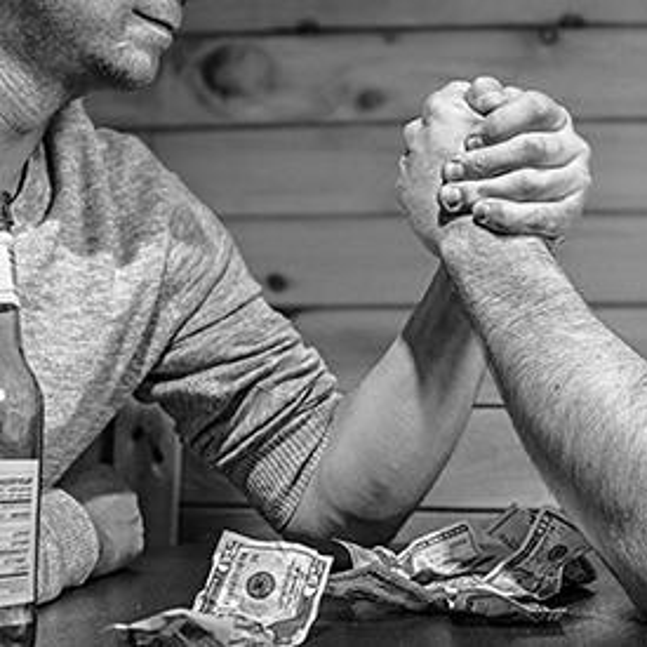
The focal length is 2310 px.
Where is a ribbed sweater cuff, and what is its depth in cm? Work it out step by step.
Pixel: (64, 544)
Edges: (57, 596), (67, 495)
Apparent size = √((67 - 57)² + (596 - 495)²) = 101 px
Actual size ≈ 7.5 cm
Distance from the camera = focal length × actual size / apparent size = 2310 × 7.5 / 101 = 171.5 cm
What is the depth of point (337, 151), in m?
2.361
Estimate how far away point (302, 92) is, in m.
2.366
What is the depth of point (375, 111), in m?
2.353
